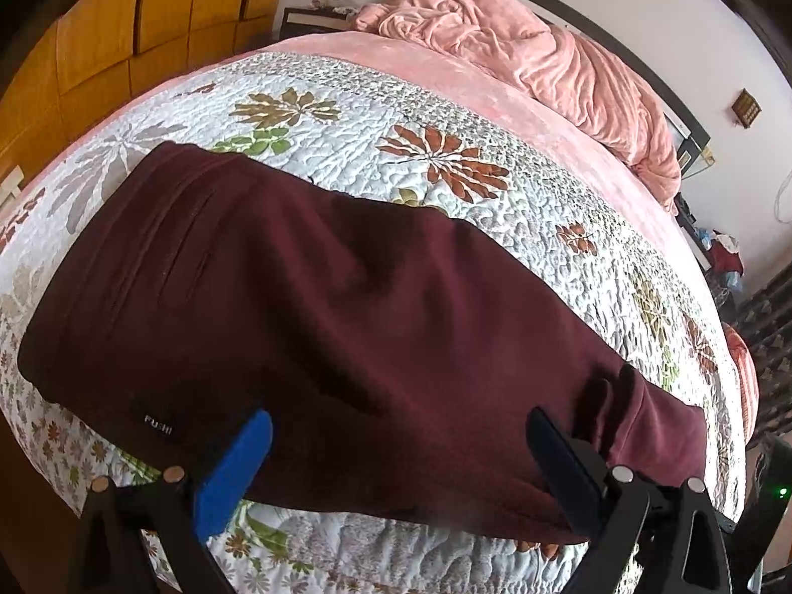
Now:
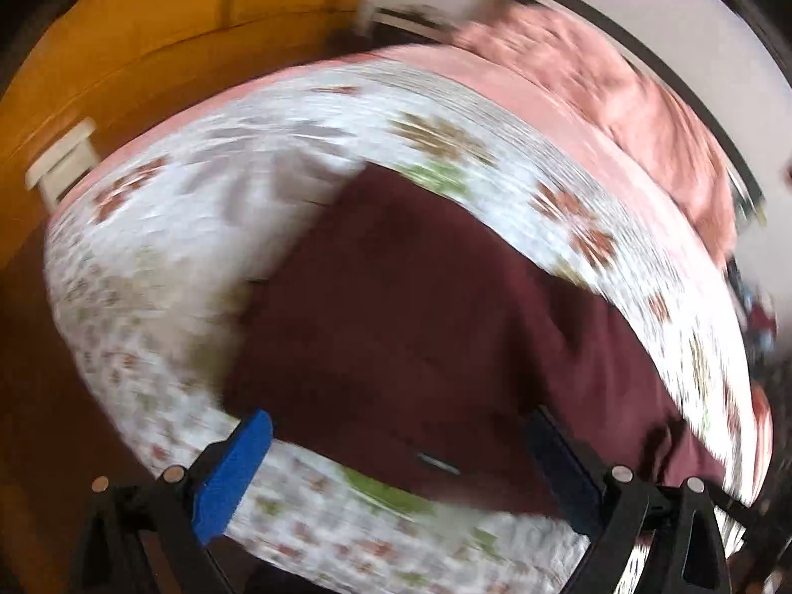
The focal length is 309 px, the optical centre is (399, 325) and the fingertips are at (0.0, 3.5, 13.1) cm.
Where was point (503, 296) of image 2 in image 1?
[243, 224]
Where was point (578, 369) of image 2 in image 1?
[389, 302]
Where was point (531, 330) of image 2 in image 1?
[286, 256]
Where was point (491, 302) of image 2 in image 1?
[225, 233]
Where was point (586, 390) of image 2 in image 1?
[411, 327]
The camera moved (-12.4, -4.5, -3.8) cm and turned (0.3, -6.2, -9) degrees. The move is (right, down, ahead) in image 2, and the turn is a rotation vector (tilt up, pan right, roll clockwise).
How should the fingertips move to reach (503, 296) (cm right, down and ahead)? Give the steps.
Match in image 1: (243, 224)
Lens distortion: too large to triangulate
Depth ~ 19.3 cm
Right of the camera ~ 6.8 cm
Down from the camera ~ -1.9 cm
From the fingertips = (right, down, depth) - fingertips = (6.8, -1.9, 19.3) - (0.0, 3.5, 13.1) = (6.8, -5.4, 6.2) cm
If I closed now, would that point be between the fingertips? no
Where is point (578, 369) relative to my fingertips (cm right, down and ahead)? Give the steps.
Match in image 1: (389, 302)
Lens distortion: too large to triangulate
Depth ~ 20.7 cm
Right of the camera ~ 13.8 cm
Down from the camera ~ 3.4 cm
From the fingertips = (right, down, depth) - fingertips = (13.8, 3.4, 20.7) - (0.0, 3.5, 13.1) = (13.8, -0.1, 7.6) cm
If I closed now, would that point be between the fingertips? no
